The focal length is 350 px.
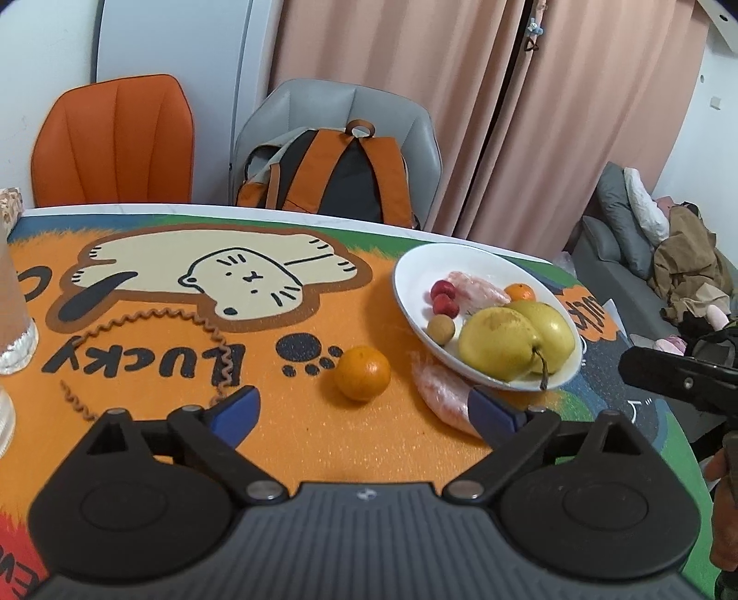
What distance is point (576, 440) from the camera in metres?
0.082

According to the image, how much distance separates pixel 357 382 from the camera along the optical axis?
0.766ft

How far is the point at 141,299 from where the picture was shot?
0.892 ft

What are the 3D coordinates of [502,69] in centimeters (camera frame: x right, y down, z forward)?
(60.2, -104.6, 115.0)

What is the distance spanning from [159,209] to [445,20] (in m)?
1.376

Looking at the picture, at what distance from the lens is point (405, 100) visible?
738 mm

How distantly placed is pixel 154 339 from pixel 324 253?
0.215 meters

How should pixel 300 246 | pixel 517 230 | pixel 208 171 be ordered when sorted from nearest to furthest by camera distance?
pixel 300 246, pixel 208 171, pixel 517 230

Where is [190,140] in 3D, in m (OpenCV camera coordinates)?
(-0.457, -0.436, 0.736)

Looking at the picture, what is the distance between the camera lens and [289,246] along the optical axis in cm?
38.9

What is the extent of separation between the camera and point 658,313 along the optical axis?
51.23 inches

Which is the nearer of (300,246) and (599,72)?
(300,246)

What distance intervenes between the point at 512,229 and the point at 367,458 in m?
1.845

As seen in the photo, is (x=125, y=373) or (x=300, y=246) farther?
(x=300, y=246)

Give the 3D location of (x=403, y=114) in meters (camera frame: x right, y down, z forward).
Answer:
(0.093, -0.464, 0.729)

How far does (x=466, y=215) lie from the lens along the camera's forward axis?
1675mm

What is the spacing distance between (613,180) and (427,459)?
224.5 centimetres

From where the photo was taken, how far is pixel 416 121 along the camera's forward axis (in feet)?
2.387

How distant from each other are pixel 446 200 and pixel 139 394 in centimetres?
163.2

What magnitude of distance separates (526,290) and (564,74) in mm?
1584

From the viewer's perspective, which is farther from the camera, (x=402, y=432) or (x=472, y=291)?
(x=472, y=291)

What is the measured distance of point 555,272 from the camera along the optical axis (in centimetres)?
51.4

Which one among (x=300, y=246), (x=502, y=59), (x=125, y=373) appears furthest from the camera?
(x=502, y=59)
